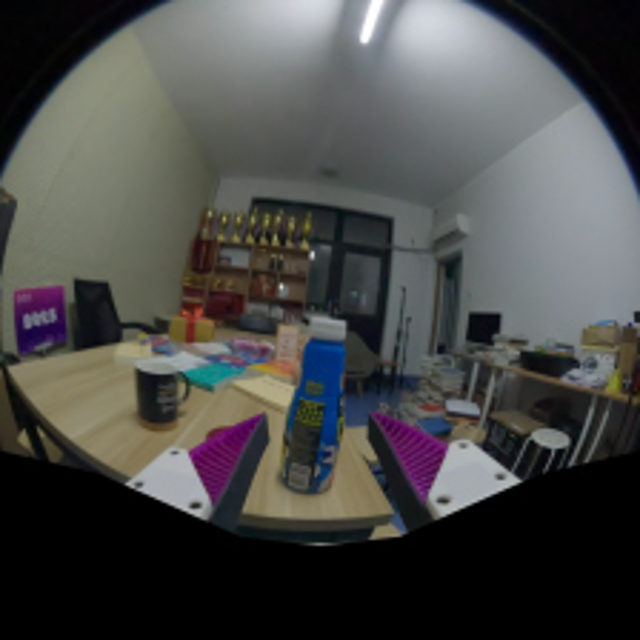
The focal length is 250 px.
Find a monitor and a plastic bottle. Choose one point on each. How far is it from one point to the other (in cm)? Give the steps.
Monitor: pixel (481, 327), depth ≈ 242.3 cm
Plastic bottle: pixel (315, 427), depth ≈ 21.0 cm
Offset across the image ≈ 182.6 cm
Depth offset = 242.3 - 21.0 = 221.3 cm
Distance = √(offset across the image² + depth offset²) = √(182.6² + 221.3²) = 286.9 cm
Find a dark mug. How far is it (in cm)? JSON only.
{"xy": [155, 384], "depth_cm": 29.3}
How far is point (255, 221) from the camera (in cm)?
379.5
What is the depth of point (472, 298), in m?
2.85
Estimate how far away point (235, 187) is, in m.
3.80
